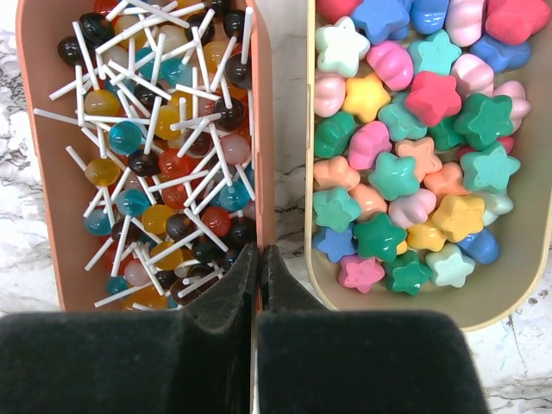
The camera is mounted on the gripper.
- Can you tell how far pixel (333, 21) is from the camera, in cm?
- 15.1 centimetres
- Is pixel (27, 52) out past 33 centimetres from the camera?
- No
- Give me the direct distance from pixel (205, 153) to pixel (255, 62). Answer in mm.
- 49 millimetres
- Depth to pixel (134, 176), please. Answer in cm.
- 16.7 centimetres
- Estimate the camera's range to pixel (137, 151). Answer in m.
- 0.155 metres
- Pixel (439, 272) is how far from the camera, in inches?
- 6.7 inches
